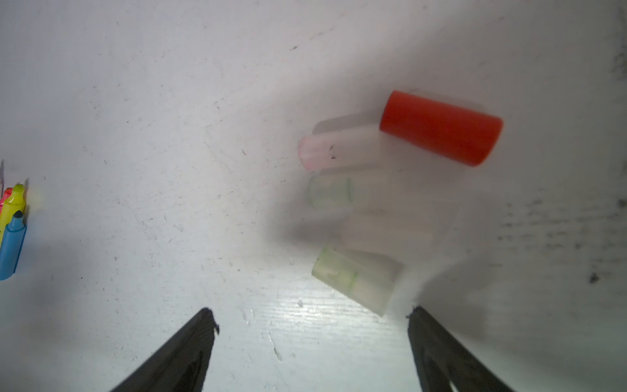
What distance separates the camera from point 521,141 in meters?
0.08

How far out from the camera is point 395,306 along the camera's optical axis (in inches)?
4.12

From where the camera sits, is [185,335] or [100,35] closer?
[185,335]

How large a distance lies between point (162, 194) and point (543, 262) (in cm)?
21.2

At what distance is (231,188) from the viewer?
13.5cm

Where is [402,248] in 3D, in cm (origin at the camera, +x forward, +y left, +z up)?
(10.1, -4.1, -2.4)

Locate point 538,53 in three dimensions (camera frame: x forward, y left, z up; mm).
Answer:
(77, -79, 46)

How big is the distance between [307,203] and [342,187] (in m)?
0.02

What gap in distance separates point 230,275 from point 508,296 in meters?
0.14

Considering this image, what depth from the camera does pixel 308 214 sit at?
117 millimetres

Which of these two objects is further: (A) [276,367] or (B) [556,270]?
(A) [276,367]

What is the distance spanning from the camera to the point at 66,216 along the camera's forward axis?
220 mm

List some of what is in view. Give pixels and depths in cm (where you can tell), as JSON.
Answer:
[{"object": "pink-stained cap", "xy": [334, 149]}, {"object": "clear cap", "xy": [356, 278]}, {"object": "table", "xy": [152, 101], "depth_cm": 15.5}, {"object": "red cap", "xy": [441, 127], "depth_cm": 7.8}, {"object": "green-tinged cap", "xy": [339, 193], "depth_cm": 10.9}]

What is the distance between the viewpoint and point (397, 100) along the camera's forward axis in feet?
0.27

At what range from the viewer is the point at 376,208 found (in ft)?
0.34

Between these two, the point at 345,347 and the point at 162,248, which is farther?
the point at 162,248

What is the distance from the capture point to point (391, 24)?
93 mm

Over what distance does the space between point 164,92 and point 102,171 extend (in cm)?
9.9
